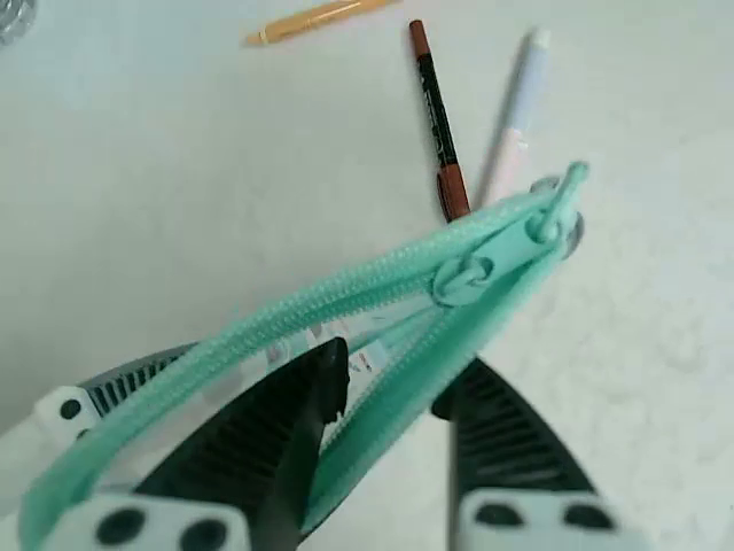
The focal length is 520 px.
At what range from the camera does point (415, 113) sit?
0.312 metres

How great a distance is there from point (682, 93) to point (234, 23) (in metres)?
0.274

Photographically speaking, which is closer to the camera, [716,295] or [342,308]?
[342,308]

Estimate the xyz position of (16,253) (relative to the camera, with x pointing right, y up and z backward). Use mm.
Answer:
(-220, 14, -315)

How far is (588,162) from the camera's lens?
301 millimetres

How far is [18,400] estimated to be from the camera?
0.304 metres

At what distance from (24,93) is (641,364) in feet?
1.340

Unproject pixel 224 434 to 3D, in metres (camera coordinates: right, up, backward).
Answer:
(-0.029, -0.030, -0.098)

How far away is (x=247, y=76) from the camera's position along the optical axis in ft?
1.052

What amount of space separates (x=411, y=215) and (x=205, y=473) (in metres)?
0.234

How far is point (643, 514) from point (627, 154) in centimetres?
20.2

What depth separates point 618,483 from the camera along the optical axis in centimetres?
28.7

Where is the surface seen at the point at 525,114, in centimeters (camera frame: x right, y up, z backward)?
(8.7, 9.6, -30.7)

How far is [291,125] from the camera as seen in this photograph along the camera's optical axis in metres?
0.316

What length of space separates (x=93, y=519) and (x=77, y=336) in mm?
273

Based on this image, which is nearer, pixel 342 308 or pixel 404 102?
pixel 342 308

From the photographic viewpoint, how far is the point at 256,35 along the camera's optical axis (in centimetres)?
32.3

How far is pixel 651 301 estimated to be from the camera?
0.959 ft

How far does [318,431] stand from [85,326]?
25.0 cm

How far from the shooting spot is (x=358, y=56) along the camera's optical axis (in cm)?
31.8

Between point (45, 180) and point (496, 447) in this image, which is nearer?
point (496, 447)
